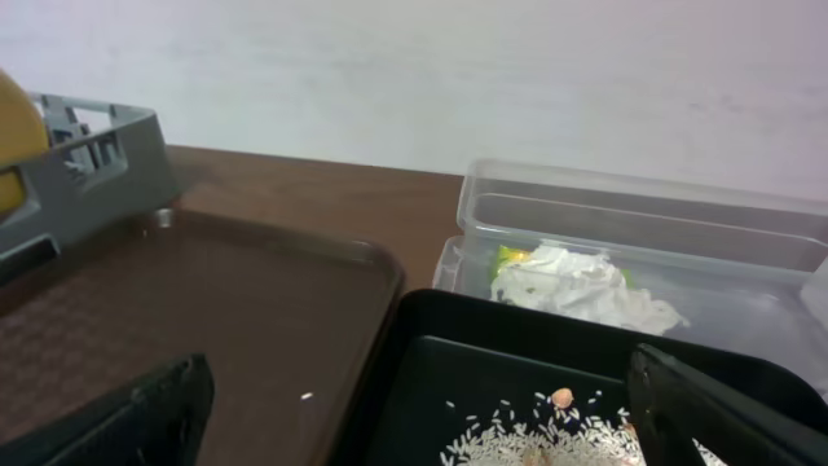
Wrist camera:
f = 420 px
Prompt: I need to center on the black tray at pixel x=472, y=354. Shift left or right? Answer in JSON.
Response: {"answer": "right"}

Prompt: How far ahead of your fingertips is the black tray at pixel x=472, y=354, counting only the way the gripper faces? Use cm. A rough figure will do. Answer in JSON.
Response: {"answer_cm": 18}

